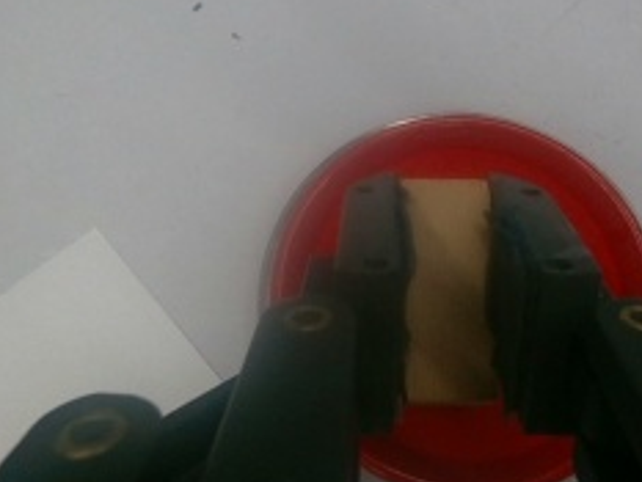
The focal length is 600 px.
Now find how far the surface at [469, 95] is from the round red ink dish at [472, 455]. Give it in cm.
~8.5 cm

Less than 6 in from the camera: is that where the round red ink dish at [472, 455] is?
yes

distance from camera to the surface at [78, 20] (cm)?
About 16.5 cm.

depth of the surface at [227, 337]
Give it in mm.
Approximately 133 mm.

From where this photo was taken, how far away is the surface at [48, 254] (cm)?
Somewhere near 14.4 cm.

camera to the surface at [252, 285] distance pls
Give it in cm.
Around 13.6 cm.

